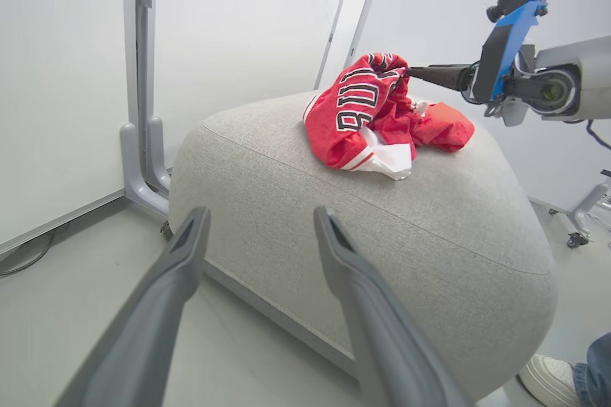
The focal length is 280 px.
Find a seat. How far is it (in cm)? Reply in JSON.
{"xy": [446, 215], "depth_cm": 30.9}
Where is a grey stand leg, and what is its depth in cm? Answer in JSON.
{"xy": [130, 157], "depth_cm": 64.2}
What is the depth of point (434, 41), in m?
1.09
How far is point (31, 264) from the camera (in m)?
0.54
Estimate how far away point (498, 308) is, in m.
0.27
